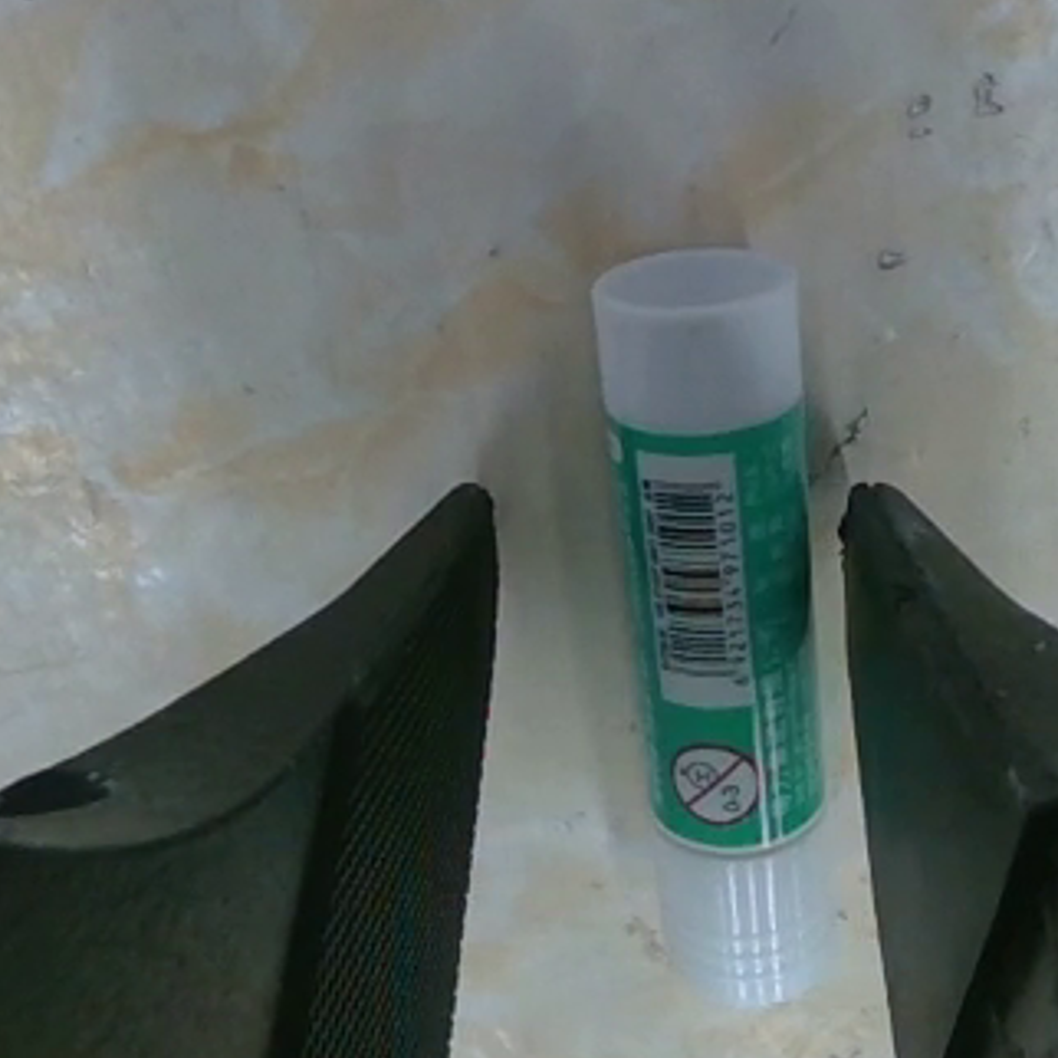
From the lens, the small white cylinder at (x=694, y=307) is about 0.13 m away.
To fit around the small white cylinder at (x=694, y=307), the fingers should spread 0.02 m.
